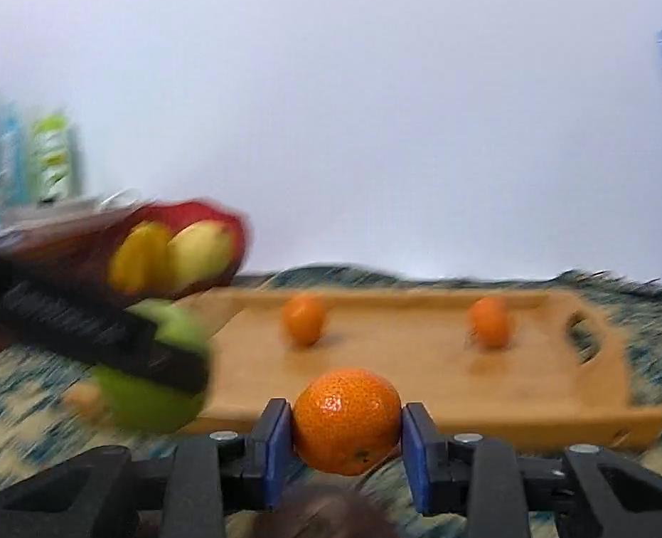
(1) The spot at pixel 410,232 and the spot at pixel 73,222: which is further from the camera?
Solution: the spot at pixel 410,232
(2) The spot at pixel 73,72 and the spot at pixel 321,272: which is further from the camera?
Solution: the spot at pixel 73,72
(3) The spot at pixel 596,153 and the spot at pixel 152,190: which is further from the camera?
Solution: the spot at pixel 152,190
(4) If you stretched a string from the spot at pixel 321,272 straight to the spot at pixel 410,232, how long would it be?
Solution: 185 millimetres
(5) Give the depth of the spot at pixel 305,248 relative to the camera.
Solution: 885 millimetres
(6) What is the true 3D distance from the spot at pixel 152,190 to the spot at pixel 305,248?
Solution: 317 millimetres
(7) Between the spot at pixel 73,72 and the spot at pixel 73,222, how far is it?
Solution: 432 millimetres
